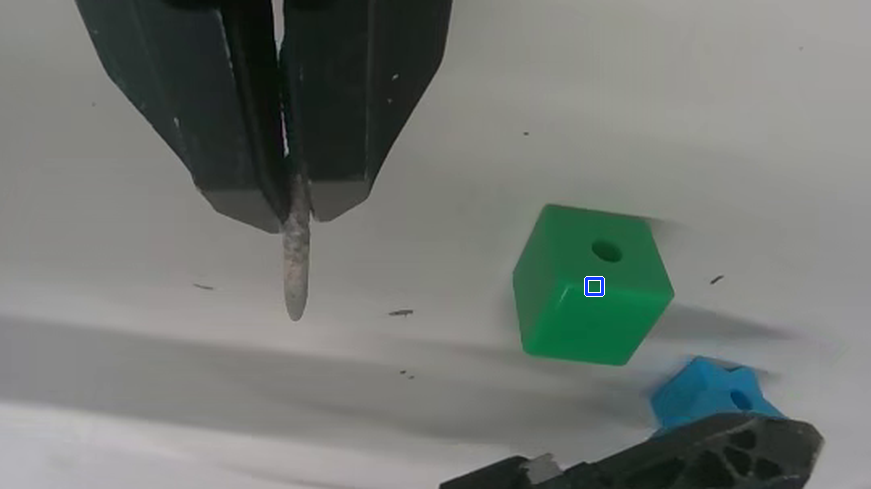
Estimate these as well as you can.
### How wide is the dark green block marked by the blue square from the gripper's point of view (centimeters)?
~4.2 cm

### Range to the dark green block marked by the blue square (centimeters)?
~15.0 cm

